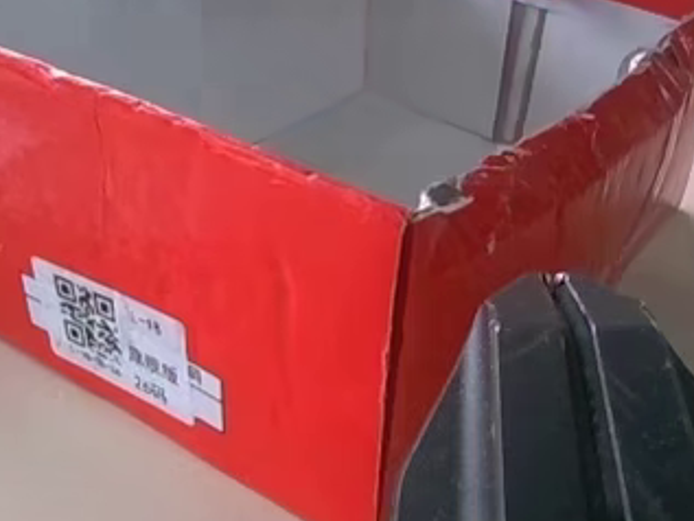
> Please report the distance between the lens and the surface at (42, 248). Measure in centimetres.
19.8
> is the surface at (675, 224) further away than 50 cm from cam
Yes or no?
no
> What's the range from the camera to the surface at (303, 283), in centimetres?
15.5
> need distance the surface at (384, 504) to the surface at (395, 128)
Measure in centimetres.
19.1
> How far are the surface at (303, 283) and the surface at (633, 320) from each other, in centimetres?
8.5
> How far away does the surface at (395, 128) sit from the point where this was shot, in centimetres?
33.4
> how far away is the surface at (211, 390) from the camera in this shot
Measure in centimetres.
18.5
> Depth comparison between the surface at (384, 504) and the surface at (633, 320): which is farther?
surface at (384, 504)
